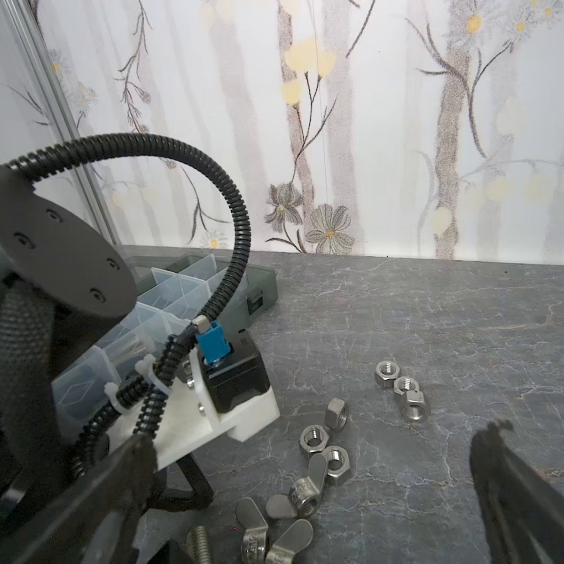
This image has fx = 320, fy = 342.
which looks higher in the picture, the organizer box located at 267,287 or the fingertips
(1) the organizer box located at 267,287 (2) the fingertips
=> 1
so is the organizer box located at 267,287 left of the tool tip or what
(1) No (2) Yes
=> 2
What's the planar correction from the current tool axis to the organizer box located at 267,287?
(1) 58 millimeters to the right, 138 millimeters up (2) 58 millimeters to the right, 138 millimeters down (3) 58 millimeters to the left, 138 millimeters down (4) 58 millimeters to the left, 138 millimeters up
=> 3
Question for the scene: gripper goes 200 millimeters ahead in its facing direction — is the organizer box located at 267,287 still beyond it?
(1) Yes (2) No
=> 1
